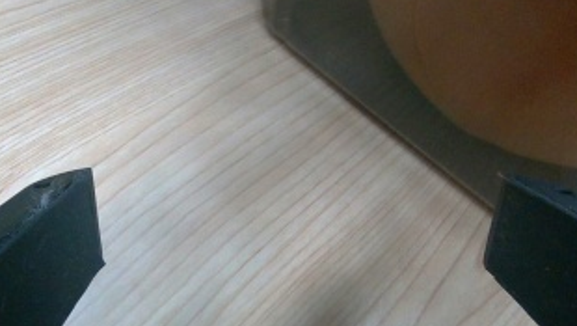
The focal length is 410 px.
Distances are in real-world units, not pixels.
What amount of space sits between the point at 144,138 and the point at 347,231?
86 millimetres

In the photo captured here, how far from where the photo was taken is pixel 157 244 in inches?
5.31

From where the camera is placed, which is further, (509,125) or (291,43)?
(291,43)

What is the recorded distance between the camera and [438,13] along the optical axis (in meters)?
0.14

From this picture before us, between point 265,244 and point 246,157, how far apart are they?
37 millimetres

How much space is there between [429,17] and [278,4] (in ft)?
0.24

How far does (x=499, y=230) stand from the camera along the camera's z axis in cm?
8.9

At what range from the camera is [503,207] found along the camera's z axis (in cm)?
8.8

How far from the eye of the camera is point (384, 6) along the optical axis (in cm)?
14.8

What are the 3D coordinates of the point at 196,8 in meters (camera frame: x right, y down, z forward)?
(-0.047, -0.078, 0.203)

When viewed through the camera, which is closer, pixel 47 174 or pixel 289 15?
pixel 47 174

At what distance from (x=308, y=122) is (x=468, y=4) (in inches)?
2.86

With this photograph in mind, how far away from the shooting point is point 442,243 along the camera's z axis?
15.5cm

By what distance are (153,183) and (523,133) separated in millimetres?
122

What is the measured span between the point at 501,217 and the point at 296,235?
0.07 metres

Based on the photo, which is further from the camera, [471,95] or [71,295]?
[471,95]

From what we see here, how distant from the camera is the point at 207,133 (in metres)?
0.16

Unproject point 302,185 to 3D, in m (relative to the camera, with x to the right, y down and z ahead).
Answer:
(0.005, 0.009, 0.158)

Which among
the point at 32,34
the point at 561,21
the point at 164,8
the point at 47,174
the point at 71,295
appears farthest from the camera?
the point at 164,8

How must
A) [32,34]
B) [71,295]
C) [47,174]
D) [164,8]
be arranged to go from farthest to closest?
[164,8], [32,34], [47,174], [71,295]

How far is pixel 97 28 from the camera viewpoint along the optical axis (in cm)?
18.4

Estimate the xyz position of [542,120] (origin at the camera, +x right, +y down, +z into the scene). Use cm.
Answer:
(7.2, -1.2, 12.1)

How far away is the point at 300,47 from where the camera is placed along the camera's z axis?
0.19 m
